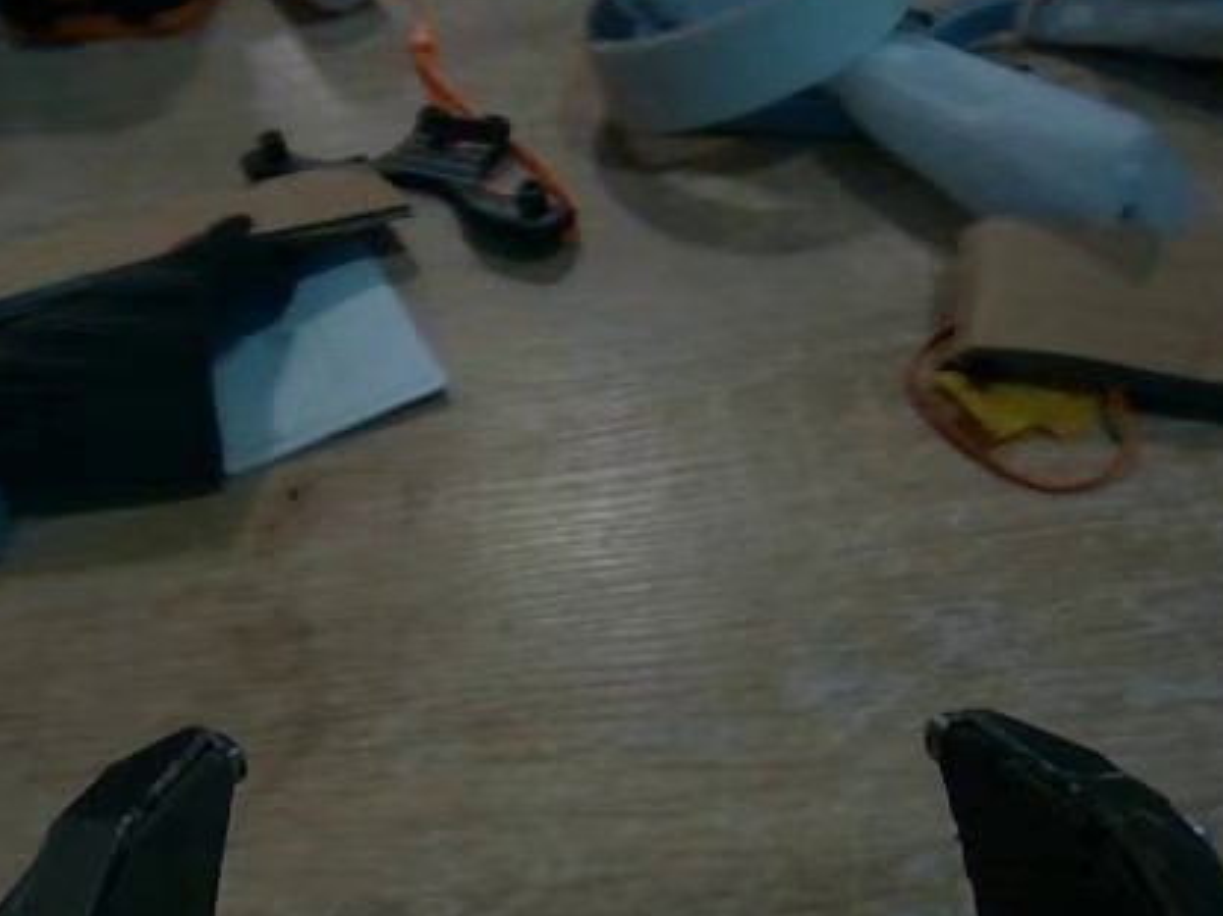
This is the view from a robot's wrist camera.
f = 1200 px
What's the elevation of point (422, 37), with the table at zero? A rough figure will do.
0 inches.

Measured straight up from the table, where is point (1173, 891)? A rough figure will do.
4 inches.

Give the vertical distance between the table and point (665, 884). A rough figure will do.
0 inches.

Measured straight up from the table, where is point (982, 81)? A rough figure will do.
1 inch.

